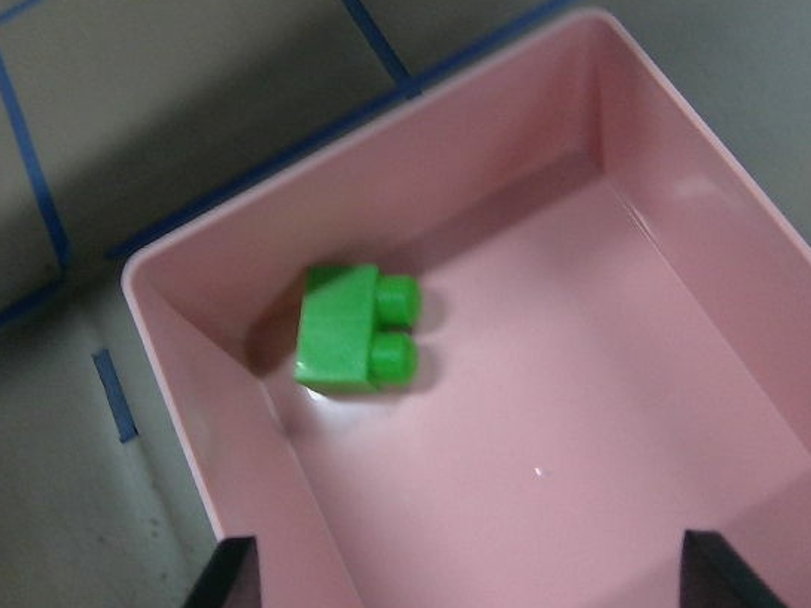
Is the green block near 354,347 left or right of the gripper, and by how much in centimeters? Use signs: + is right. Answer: -4.3
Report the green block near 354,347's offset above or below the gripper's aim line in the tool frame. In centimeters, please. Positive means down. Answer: -1.4
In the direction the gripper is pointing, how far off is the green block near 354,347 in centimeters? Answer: 18.8
